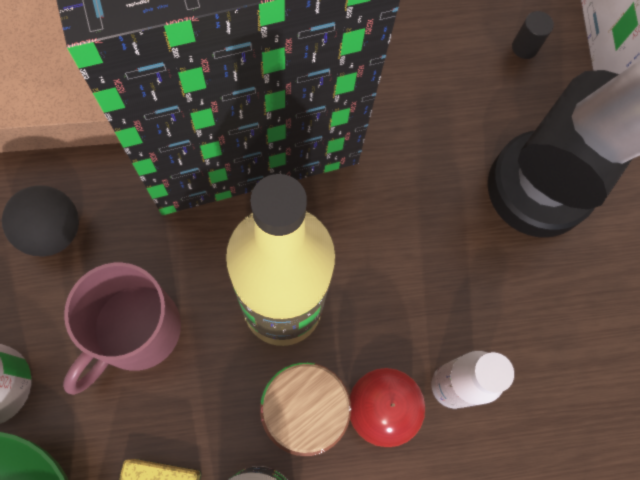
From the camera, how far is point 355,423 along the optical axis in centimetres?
57.4

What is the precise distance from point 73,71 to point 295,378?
37.5cm

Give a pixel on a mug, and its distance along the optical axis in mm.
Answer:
[118, 322], 627 mm

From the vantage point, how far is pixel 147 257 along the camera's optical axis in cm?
65.1

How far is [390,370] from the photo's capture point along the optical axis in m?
0.586

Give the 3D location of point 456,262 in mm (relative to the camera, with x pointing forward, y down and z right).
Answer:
(664, 23, 137)

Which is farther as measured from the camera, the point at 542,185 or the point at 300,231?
the point at 542,185

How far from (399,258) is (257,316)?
0.680ft

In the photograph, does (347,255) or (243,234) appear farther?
(347,255)

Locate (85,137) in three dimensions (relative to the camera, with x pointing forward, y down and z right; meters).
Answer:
(0.663, -0.103, -0.235)

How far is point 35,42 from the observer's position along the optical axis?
0.655 m

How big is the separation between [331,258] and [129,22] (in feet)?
0.648

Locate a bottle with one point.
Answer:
[472, 379]

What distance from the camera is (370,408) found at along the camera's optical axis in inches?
22.13

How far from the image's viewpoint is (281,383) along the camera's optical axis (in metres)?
0.515

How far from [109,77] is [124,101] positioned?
0.105ft

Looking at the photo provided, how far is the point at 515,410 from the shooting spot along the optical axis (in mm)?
625

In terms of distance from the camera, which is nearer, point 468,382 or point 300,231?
point 300,231

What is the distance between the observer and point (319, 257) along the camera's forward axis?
44.0 cm
